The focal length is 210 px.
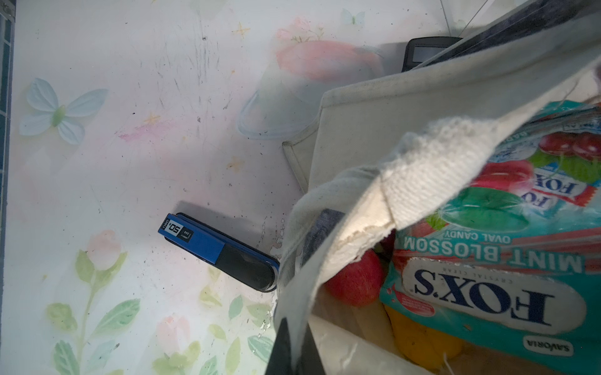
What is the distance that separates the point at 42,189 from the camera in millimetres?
277

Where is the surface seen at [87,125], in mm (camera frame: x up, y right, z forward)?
(107, -290, 298)

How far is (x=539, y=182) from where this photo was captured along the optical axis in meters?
0.12

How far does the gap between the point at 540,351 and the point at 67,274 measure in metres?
0.44

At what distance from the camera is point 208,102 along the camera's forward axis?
0.32 meters

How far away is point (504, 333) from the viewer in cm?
12.2

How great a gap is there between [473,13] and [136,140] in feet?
2.02

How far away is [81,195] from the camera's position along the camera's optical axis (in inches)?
10.98

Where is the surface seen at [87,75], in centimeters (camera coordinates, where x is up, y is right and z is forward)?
(18.2, -30.4, 31.4)

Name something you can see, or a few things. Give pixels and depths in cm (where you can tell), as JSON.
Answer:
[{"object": "black calculator", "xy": [423, 52], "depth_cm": 30.1}, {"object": "blue stapler", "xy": [218, 250], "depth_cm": 22.9}, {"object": "red apple", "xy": [354, 279]}]

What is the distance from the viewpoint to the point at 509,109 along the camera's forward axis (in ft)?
0.22

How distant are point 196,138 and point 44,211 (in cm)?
20.8

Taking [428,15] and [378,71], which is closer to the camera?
[378,71]

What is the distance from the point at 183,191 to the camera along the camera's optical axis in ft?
0.95

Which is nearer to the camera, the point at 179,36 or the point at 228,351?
the point at 228,351

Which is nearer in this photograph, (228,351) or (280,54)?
(228,351)

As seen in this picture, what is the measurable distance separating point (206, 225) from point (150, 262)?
8.0 cm

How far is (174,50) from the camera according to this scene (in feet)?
1.09
